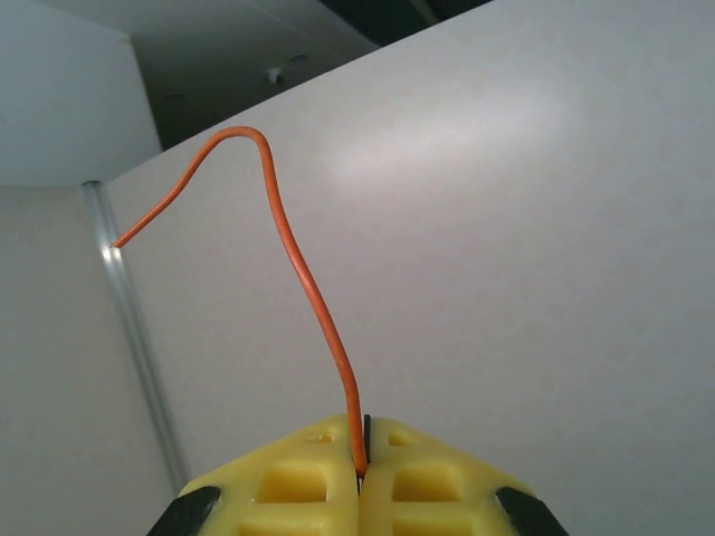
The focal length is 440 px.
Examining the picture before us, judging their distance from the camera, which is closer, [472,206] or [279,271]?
[472,206]

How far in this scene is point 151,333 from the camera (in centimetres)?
95.9

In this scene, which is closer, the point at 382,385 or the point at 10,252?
the point at 382,385

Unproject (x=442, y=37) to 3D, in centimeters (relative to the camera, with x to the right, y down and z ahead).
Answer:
(11.5, -31.6, 59.2)

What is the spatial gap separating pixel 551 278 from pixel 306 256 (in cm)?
38.2

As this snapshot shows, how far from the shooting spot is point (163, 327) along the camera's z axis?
93.8 cm

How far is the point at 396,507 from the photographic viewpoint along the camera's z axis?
0.207 feet

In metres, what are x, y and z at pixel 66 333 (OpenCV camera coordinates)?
(-0.569, 0.121, 0.855)

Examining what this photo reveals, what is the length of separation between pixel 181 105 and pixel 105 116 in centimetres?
66.4

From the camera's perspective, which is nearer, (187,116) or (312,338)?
(312,338)

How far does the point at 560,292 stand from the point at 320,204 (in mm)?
383

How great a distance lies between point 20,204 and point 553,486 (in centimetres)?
104.4

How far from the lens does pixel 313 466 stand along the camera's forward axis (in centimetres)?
7.1

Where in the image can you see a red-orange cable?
(302, 268)

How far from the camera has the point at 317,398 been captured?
31.40 inches

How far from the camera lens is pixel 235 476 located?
0.07 metres

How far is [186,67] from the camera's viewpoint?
1.72 metres

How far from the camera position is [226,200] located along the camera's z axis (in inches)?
31.26
